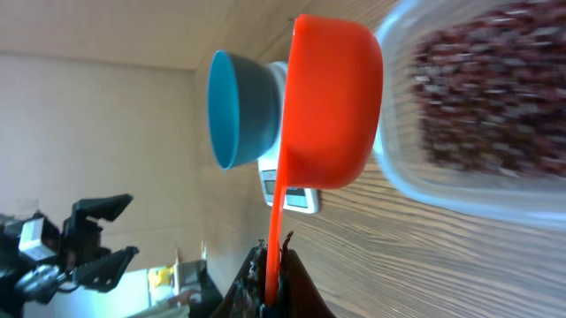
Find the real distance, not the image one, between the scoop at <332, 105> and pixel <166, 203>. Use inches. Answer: Best guess: 44.8in.
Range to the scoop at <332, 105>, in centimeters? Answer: It's roughly 9.1cm from the lens.
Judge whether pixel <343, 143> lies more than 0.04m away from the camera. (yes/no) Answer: Yes
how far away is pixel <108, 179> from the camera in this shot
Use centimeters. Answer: Estimated at 102.9cm.
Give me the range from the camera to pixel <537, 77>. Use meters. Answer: Looks like 0.138m.
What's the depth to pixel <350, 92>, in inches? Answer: The depth is 3.6in.
